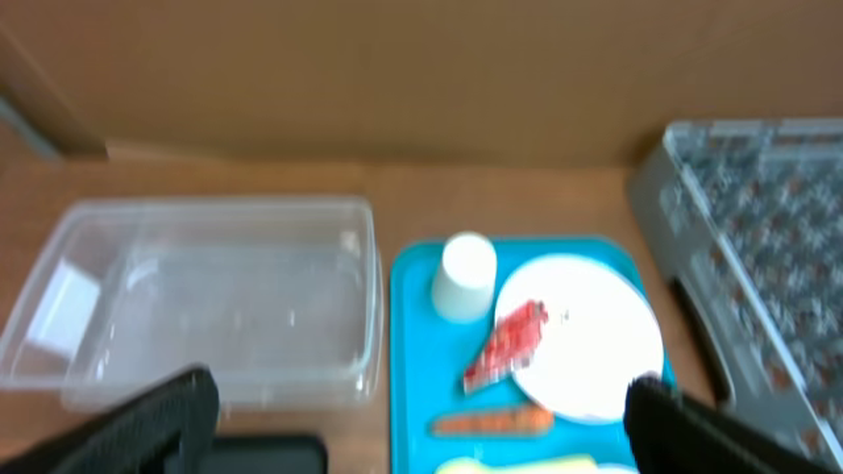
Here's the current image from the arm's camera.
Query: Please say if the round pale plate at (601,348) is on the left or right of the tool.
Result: right
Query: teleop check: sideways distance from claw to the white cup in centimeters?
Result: right 4.2 cm
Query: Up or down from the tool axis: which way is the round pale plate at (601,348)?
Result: down
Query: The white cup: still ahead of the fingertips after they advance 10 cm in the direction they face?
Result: yep
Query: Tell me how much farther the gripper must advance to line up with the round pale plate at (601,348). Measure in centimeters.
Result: 30.3 cm
